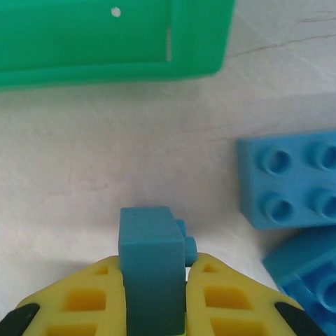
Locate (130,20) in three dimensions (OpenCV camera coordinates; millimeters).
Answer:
(-9, -36, 67)

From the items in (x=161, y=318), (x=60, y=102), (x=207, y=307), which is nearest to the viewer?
(x=207, y=307)

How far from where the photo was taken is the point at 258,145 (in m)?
0.09

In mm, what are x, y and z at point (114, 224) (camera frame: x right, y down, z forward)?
(-23, 24, 118)

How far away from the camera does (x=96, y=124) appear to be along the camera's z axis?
0.11 metres

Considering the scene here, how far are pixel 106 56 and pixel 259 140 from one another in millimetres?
56

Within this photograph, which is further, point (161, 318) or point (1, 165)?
point (1, 165)

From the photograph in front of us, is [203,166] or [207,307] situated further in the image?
[203,166]

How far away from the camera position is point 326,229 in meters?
0.11

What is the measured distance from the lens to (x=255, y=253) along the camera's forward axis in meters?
0.12

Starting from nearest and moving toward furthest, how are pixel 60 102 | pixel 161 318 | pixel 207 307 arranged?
pixel 207 307 → pixel 161 318 → pixel 60 102

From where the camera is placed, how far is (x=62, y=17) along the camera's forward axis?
65 mm

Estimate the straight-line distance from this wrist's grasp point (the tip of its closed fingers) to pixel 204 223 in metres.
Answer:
0.03

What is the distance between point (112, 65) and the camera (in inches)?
3.04

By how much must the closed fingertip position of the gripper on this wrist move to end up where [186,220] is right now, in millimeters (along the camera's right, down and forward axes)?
(12, -13, 25)

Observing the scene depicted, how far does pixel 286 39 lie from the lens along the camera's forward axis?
0.350 feet

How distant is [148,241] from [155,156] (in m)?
0.04

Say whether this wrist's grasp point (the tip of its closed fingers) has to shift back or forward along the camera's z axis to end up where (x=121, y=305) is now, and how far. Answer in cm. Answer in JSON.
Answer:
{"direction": "back", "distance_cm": 3.0}

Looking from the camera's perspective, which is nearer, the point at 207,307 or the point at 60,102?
the point at 207,307

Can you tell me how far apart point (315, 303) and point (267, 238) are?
0.091 ft

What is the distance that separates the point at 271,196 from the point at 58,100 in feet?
0.30

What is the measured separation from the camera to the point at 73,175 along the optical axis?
115 millimetres

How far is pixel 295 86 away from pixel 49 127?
0.10 metres

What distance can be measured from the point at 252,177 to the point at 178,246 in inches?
1.39

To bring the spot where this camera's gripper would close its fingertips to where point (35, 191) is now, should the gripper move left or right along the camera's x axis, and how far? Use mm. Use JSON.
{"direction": "left", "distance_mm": 54}

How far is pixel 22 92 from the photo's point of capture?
111 millimetres

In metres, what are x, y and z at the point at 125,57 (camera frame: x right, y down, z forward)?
(-0.012, -0.030, 0.075)
